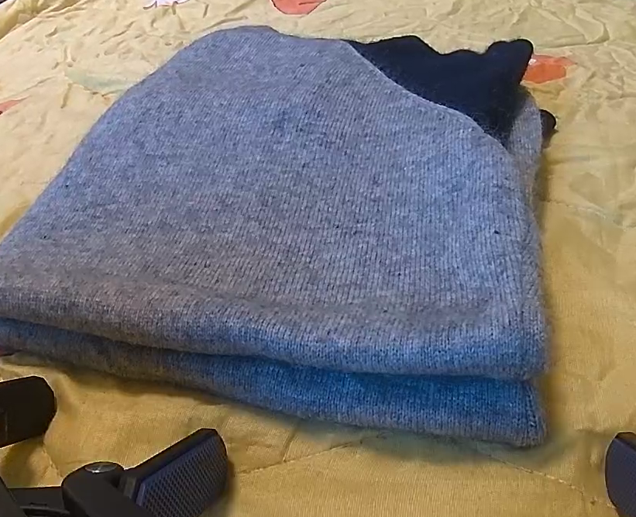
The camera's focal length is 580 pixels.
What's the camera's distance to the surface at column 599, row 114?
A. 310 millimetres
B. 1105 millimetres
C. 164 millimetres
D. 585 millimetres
A.

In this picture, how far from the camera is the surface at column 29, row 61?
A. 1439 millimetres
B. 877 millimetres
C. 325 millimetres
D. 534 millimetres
D.

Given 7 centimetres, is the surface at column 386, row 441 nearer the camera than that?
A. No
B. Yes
A.

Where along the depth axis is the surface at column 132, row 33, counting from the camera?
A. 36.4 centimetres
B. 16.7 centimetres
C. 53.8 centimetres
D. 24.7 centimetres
C.

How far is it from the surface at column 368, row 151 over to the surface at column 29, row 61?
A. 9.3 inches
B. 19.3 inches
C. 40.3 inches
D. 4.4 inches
B.

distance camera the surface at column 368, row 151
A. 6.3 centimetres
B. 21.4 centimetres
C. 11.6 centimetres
B.

